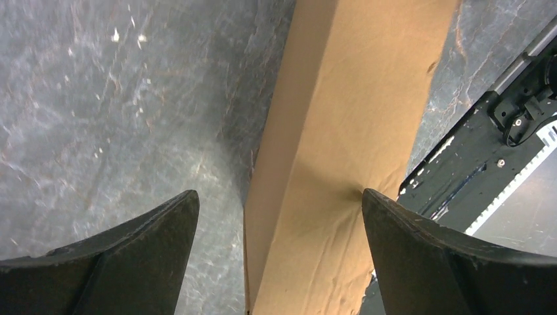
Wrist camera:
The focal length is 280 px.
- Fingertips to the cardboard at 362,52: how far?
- 82 mm
